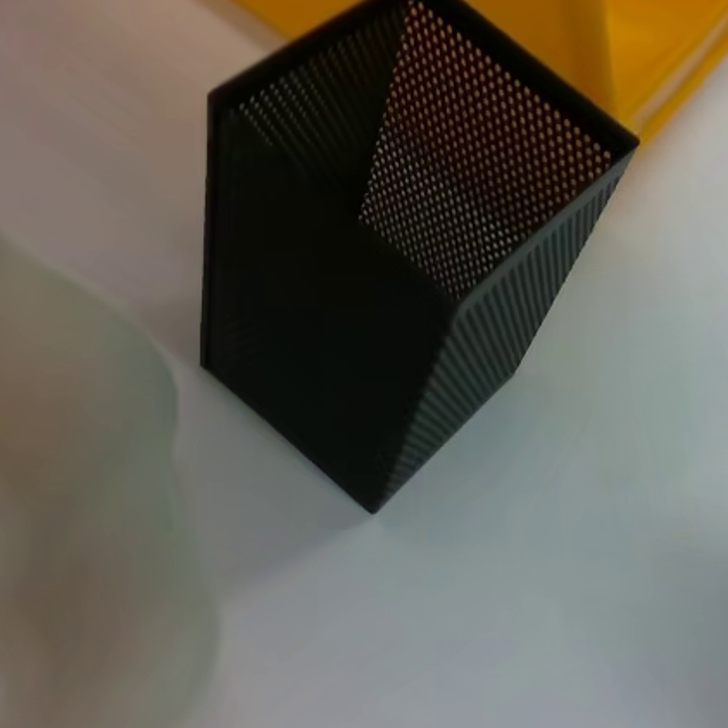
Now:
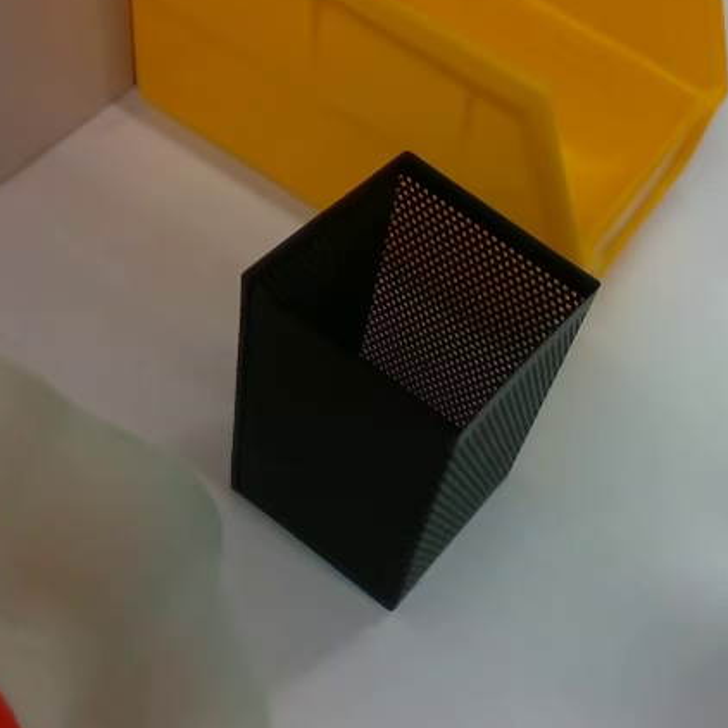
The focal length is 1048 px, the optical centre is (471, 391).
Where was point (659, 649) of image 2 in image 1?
[671, 576]
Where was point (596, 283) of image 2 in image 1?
[634, 141]
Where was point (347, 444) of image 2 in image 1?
[328, 314]
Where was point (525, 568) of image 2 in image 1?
[526, 477]
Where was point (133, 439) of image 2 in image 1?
[80, 293]
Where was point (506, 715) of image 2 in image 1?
[494, 636]
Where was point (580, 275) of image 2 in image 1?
[616, 129]
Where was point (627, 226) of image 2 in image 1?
[669, 102]
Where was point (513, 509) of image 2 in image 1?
[517, 412]
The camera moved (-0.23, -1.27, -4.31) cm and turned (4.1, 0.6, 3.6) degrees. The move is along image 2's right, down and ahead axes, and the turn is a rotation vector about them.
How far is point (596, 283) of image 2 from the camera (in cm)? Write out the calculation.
Same point in image 1: (634, 141)
Lens distortion: small
Corrected for the turn = (634, 141) rotated by (-4.1, -0.6, -3.6) degrees = (607, 210)
Disparity in y = 210 − 283 = -73 px
Pixels from centre = 210 − 391 = -181 px
Depth = (focal length × move down − pixels from centre × move ahead) ÷ disparity = (1048 × (-1.27) − (-181) × (-4.31)) ÷ (-73) = (-1330.96 − 780.11) ÷ (-73) = -2111.07 ÷ (-73) = 28.9 cm
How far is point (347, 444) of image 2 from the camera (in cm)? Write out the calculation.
Same point in image 1: (328, 314)
Lens distortion: small
Corrected for the turn = (328, 314) rotated by (-4.1, -0.6, -3.6) degrees = (315, 398)
Disparity in y = 398 − 444 = -46 px
Pixels from centre = 398 − 391 = 7 px
Depth = (focal length × move down − pixels from centre × move ahead) ÷ disparity = (1048 × (-1.27) − 7 × (-4.31)) ÷ (-46) = (-1330.96 − (-30.17)) ÷ (-46) = -1300.79 ÷ (-46) = 28.3 cm
